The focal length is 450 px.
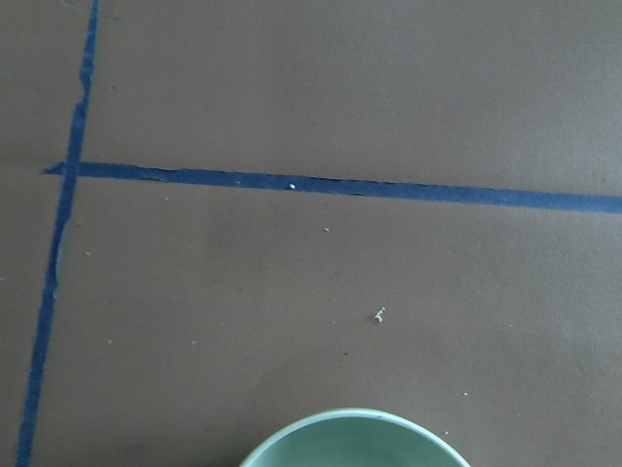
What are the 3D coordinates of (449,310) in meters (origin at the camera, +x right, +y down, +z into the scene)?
(0.081, 0.047, 0.266)

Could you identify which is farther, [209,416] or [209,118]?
[209,118]

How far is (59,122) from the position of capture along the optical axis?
0.301 m

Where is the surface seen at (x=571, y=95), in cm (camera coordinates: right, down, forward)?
(15.8, -8.3, 27.3)

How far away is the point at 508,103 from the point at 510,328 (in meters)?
0.136

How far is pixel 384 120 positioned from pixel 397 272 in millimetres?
95

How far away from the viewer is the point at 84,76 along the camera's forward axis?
0.303 meters

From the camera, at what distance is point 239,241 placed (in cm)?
28.1

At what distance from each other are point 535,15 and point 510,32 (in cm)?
1.9

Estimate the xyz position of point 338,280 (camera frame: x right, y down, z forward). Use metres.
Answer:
(0.016, 0.030, 0.273)

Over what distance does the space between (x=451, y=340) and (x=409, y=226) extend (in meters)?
0.071

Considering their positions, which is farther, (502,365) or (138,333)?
(138,333)

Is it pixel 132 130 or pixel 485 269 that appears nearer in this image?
pixel 485 269

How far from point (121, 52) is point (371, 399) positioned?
27.6 cm

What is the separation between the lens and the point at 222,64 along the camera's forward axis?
29.5cm

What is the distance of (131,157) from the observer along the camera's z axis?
0.294 meters

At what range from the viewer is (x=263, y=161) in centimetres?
28.5

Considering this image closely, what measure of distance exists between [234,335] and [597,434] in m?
0.215

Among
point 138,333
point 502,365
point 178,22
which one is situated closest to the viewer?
point 502,365

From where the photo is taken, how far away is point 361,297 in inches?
10.68

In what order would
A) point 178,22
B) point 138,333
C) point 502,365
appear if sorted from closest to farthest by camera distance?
point 502,365 < point 138,333 < point 178,22

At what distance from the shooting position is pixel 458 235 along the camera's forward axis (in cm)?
27.0

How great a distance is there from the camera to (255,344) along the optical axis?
27.4cm
